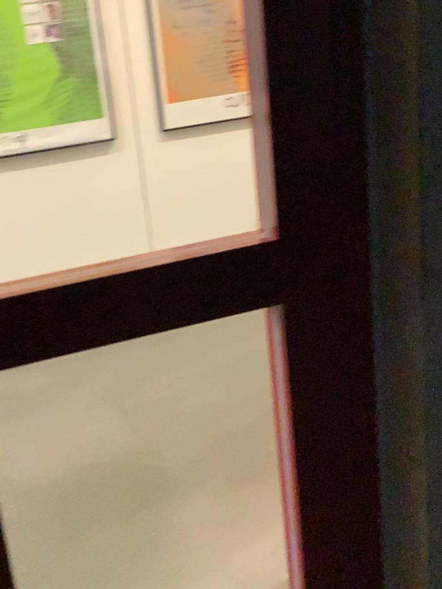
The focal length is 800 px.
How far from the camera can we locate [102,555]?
7.26 ft

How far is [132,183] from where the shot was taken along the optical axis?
3743 millimetres

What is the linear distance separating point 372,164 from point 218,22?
288 cm

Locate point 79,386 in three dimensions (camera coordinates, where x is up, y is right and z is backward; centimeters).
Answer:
(-37, -56, -317)

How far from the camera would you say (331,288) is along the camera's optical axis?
1.09 meters

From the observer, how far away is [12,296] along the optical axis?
949 millimetres

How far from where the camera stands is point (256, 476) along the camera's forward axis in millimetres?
2578

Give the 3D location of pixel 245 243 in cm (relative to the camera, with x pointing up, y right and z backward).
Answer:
(7, 3, -103)

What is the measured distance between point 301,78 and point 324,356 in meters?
0.38

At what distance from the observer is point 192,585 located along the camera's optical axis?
2081 mm

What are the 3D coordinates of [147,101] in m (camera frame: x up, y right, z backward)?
(0.90, -0.34, -3.65)

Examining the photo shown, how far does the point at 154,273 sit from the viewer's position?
0.99m

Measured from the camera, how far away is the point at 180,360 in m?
3.37

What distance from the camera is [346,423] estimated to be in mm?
1167
